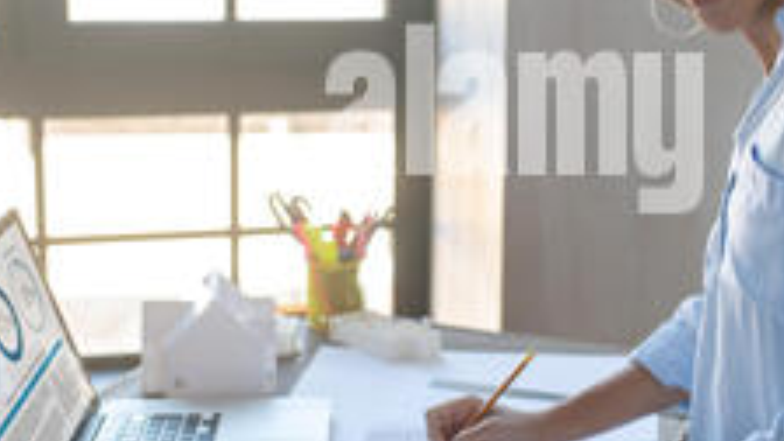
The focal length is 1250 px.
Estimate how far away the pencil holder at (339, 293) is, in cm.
181.2
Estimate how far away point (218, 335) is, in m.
1.504
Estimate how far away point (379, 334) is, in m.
1.693
